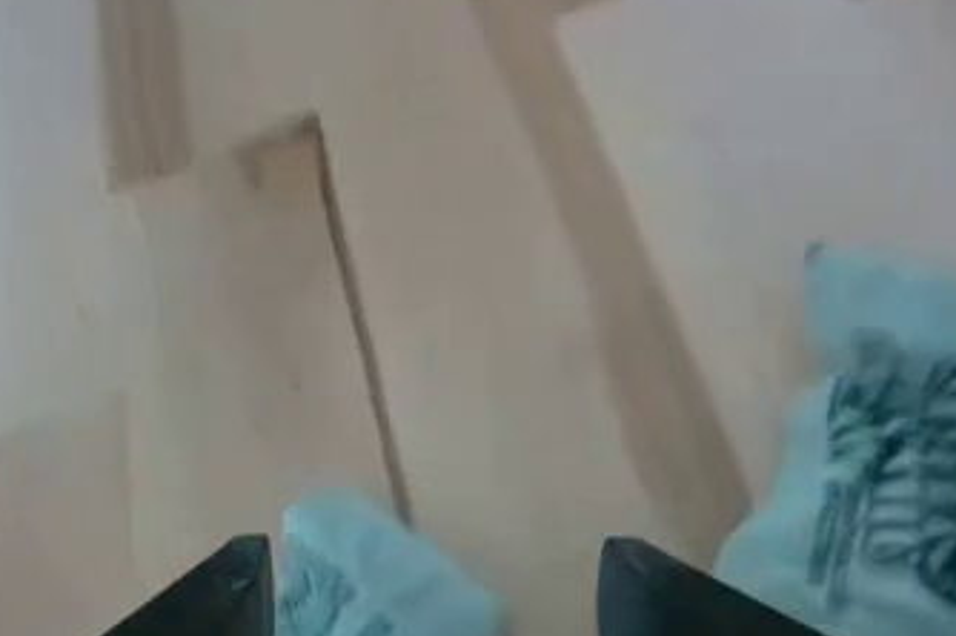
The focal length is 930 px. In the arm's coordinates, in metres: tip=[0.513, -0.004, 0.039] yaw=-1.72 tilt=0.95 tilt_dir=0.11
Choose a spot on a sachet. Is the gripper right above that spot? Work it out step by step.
Sachet: pixel (405, 623)
Going straight down, the gripper lands at: (458, 602)
Offset right in the image ≈ -0.007 m
Offset up in the image ≈ -0.003 m
Image right, in the arm's axes = (cos(yaw), sin(yaw)) = (cos(-1.72), sin(-1.72)) = (-0.149, -0.989)
Image up, in the arm's axes = (-sin(yaw), cos(yaw)) = (0.989, -0.149)
Move = offset right × image right + offset up × image up = -0.007 × (-0.149, -0.989) + (-0.003) × (0.989, -0.149) = (-0.002, 0.007) m
Target = tip + move = (0.513, -0.004) + (-0.002, 0.007) = (0.511, 0.003) m
Distance to move = √((-0.002)² + 0.007²) = 0.007 m
Lined up (within 0.02 m)? 0.007 < 0.02, so yes
